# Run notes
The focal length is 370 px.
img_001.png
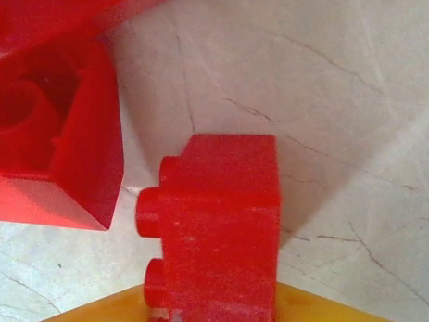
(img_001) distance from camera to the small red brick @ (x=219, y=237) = 6.1 centimetres
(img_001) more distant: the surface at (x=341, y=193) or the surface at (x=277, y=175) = The surface at (x=341, y=193)
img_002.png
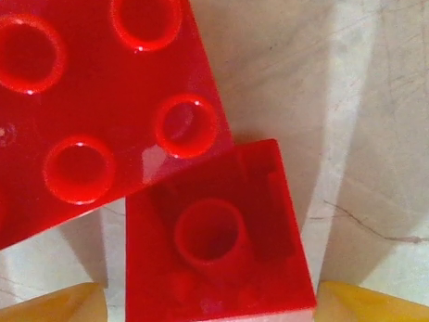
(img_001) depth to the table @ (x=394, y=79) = 7.5 centimetres
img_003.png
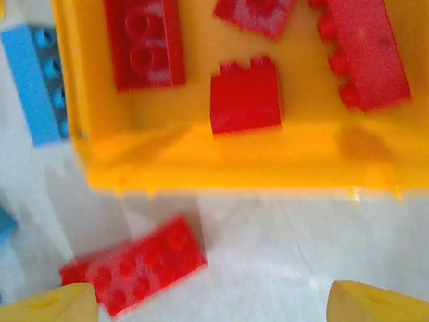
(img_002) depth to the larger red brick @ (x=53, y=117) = 4.8 centimetres
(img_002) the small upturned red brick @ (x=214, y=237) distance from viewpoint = 6.6 centimetres
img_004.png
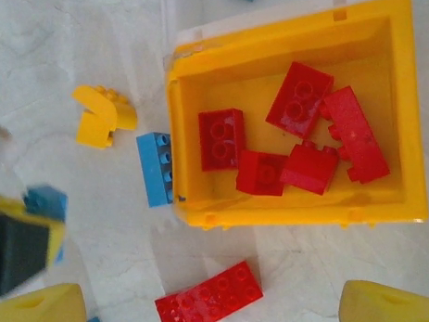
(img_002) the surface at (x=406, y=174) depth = 8.0 centimetres
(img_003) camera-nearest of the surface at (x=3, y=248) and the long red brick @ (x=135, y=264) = The long red brick @ (x=135, y=264)
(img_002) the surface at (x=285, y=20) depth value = 7.0 centimetres
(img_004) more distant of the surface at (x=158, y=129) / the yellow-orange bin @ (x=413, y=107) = The surface at (x=158, y=129)
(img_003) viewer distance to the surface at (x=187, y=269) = 20.3 centimetres
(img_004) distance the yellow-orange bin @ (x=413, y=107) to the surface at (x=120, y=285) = 30.4 centimetres
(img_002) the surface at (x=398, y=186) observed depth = 8.1 centimetres
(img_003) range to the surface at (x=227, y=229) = 21.9 centimetres
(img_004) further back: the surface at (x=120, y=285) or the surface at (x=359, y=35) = The surface at (x=120, y=285)
